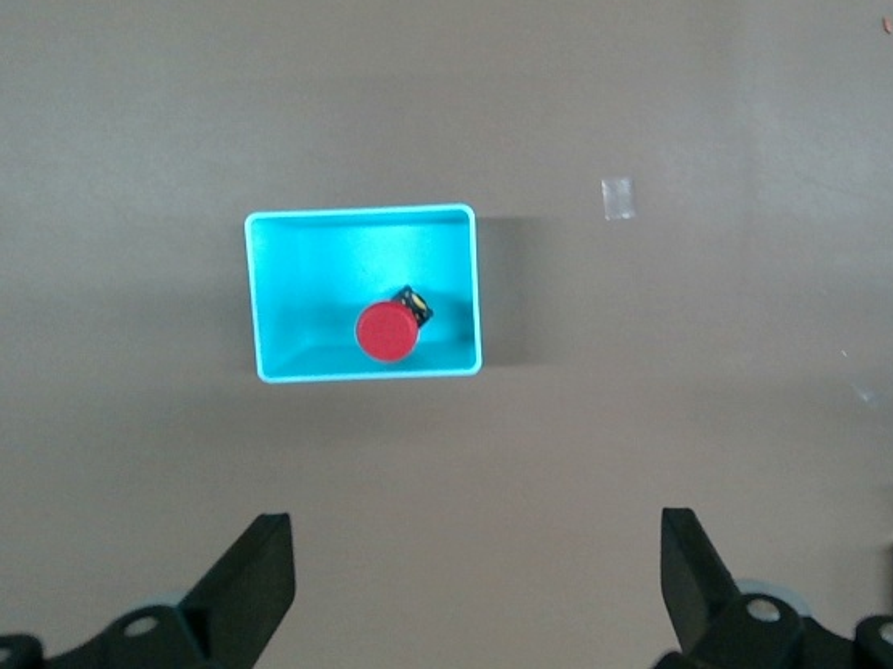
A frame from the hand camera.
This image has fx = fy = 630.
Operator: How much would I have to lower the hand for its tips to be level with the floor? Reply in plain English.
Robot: To bring its tips level with the floor, the hand must descend 0.305 m.
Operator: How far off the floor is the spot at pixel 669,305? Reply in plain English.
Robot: Relative to the floor, the height of the spot at pixel 669,305 is 0.000 m.
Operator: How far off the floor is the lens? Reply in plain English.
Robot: The lens's height over the floor is 0.461 m.
